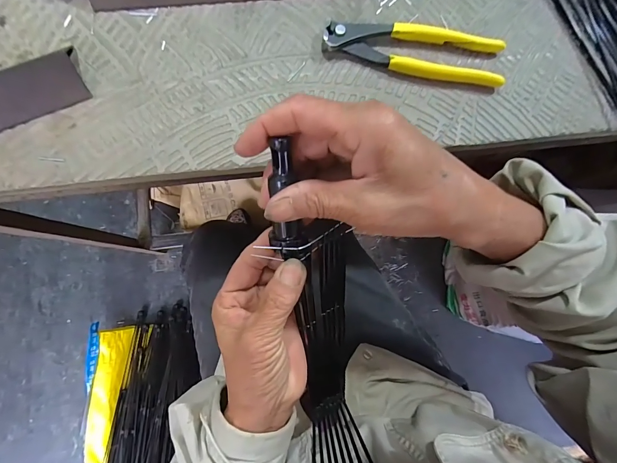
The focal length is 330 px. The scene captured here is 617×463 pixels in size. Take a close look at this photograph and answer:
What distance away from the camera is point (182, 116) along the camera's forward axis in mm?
277

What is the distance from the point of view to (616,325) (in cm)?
21.0

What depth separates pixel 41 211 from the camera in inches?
39.77

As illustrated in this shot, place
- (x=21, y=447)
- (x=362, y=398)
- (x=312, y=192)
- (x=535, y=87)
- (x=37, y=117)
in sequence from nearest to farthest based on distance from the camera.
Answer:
(x=312, y=192) < (x=37, y=117) < (x=535, y=87) < (x=362, y=398) < (x=21, y=447)

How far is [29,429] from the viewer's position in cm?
96.1

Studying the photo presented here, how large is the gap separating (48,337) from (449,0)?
1.280 metres

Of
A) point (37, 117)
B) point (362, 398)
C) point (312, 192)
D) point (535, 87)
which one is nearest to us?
point (312, 192)

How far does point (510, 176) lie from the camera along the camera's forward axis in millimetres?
219

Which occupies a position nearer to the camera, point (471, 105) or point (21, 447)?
point (471, 105)

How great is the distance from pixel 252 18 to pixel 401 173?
0.241 metres

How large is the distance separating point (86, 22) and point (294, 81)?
0.188 meters

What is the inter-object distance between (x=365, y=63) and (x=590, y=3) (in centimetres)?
24.0

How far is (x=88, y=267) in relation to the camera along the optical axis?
3.410ft

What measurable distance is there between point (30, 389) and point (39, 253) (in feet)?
1.359

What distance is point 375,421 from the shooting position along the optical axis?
304 mm

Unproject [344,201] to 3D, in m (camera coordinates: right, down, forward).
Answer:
(0.018, -0.015, 0.163)

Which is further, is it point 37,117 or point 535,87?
point 535,87

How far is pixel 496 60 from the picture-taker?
31.1cm

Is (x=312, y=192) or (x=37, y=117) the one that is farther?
(x=37, y=117)

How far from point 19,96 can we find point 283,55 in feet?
0.713

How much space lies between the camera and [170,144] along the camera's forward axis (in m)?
0.273

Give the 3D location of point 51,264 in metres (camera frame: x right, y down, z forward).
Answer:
(-0.818, 0.107, 1.035)

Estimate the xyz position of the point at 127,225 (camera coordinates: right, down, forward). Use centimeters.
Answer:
(-59.9, -2.0, 107.7)
